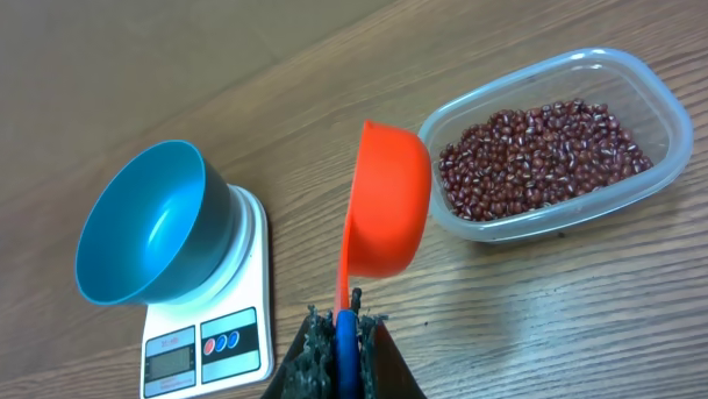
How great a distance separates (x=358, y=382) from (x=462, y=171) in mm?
241

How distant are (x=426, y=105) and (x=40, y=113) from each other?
0.613 meters

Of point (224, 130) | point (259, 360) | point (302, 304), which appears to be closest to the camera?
point (259, 360)

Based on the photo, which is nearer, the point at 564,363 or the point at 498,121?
the point at 564,363

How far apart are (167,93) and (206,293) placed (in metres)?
0.380

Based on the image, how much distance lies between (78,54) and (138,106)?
0.350 ft

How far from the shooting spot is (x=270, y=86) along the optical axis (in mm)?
545

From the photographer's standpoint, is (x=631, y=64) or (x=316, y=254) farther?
(x=316, y=254)

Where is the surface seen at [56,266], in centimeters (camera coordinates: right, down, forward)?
(-45.9, 10.4, 58.0)

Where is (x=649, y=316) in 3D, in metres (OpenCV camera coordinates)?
(0.191, 0.076, 0.240)

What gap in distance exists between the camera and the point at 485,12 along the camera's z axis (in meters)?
0.427

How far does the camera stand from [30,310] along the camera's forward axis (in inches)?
21.93

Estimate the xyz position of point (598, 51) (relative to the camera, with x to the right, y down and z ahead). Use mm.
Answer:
(168, -102, 256)

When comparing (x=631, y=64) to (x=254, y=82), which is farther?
(x=254, y=82)

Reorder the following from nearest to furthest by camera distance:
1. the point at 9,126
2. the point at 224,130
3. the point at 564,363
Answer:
the point at 564,363
the point at 224,130
the point at 9,126

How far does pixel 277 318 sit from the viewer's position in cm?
36.3

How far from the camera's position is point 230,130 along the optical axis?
21.26 inches

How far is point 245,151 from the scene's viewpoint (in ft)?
1.643

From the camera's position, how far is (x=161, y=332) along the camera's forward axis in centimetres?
39.0

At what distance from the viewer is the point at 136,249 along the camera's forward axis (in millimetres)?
420

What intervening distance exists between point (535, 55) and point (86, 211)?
26.97 inches

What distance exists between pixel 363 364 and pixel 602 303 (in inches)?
9.91

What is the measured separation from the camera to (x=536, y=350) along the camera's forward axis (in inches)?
10.18
